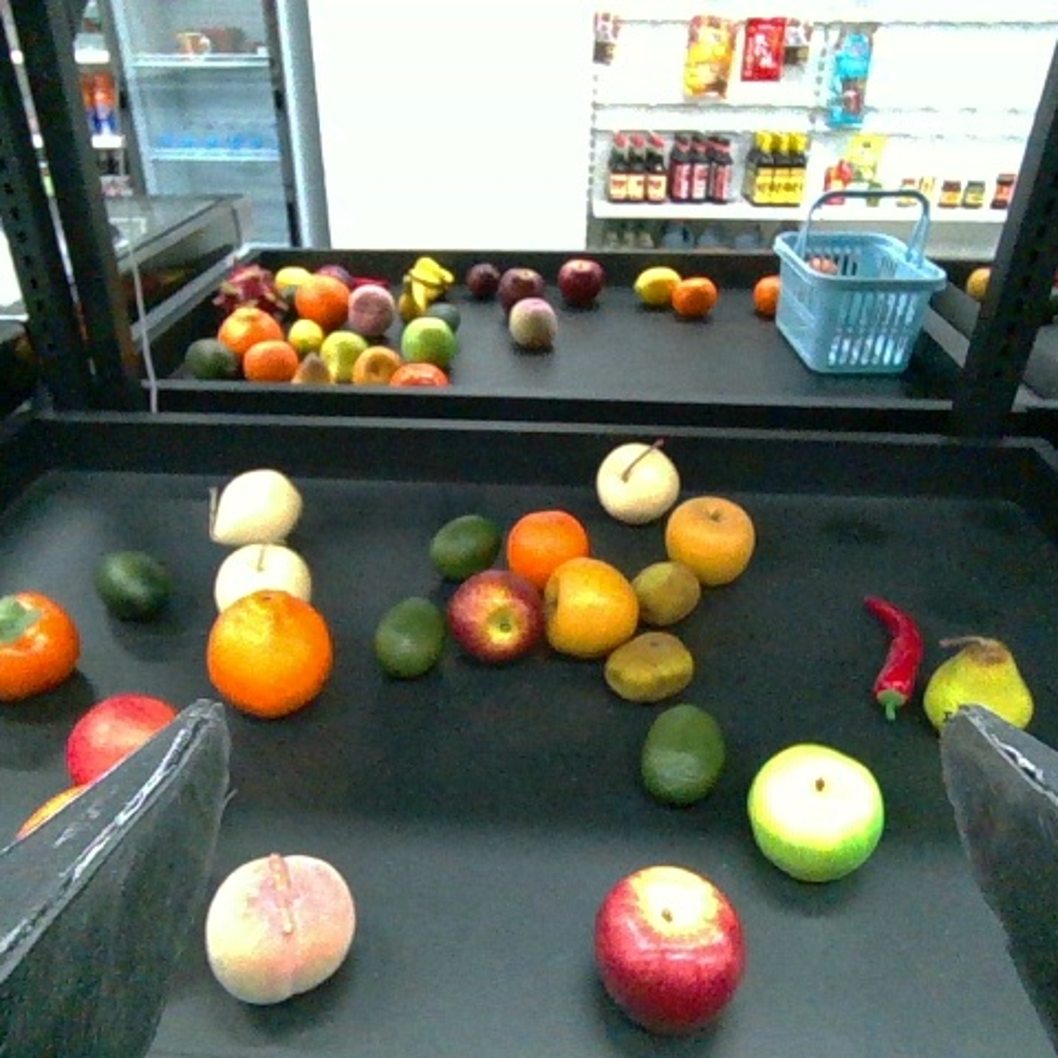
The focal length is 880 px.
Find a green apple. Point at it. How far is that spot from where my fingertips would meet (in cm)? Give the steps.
Where the fingertips would meet: pixel (576, 736), depth ≈ 10.0 cm
Green apple: pixel (814, 810), depth ≈ 55.7 cm
Ahead = object depth - fingertip depth = 55.7 - 10.0 = 45.7 cm
Right of the fingertips ≈ 18.8 cm
Down from the fingertips ≈ 15.0 cm
Straight-line distance = √(ahead² + right² + down²) = √(45.7² + 18.8² + 15.0²) = 51.6 cm
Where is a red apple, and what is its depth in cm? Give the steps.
Pixel: (671, 946)
Edge pixels: (596, 951), (743, 951)
Size in pixels = 743 - 596 = 147 px
Real size ≈ 8.1 cm
Depth = focal length · real size / size in pixels = 880 · 8.1 / 147 = 48.5 cm
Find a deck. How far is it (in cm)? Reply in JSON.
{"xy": [466, 814], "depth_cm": 62.4}
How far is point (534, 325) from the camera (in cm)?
149.6
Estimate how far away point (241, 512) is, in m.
0.897
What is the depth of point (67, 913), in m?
0.070
